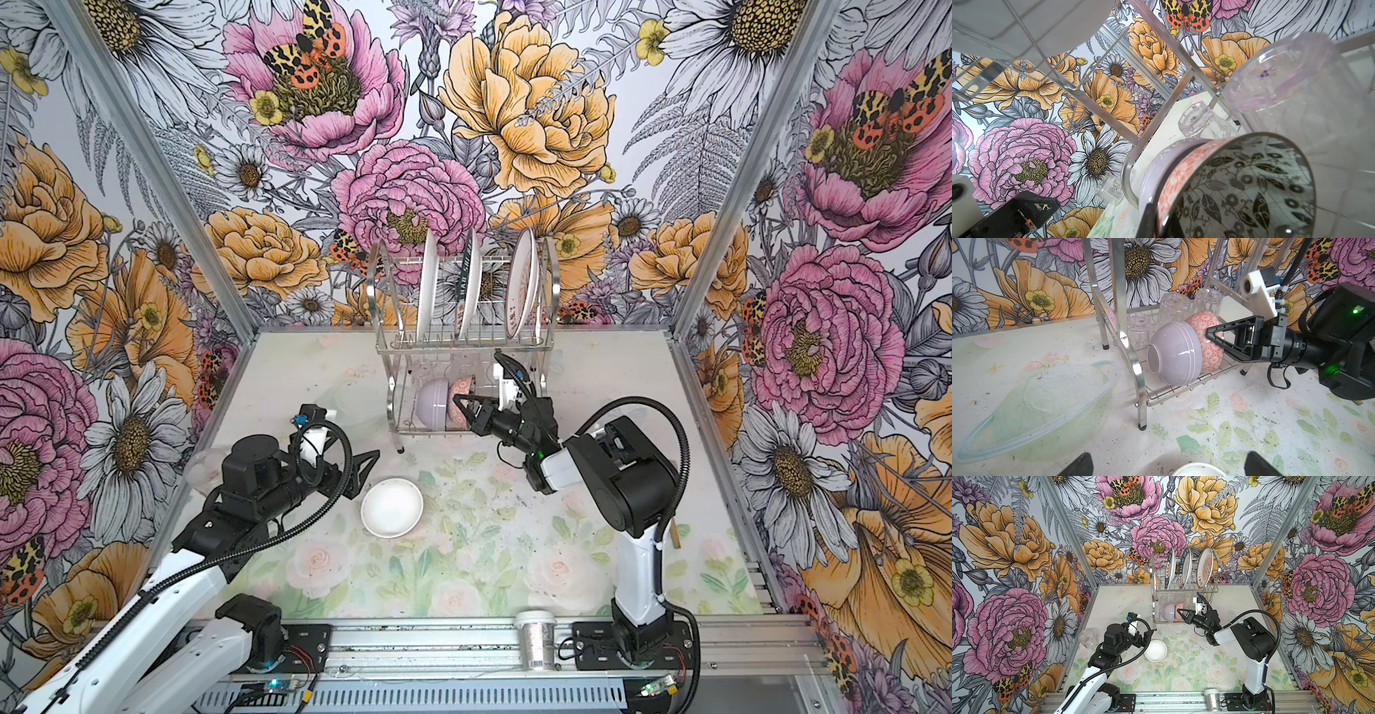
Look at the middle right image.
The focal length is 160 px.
(1) Fingertips to the dish rack located at 1136,368, what's the distance?
Solution: ~131 mm
(2) Do we move right or left to line up with the orange patterned bowl located at 1209,356?
Solution: right
(3) Advance the TCP 80 mm along its approach direction: would it remain short of the orange patterned bowl located at 1209,356?
Solution: yes
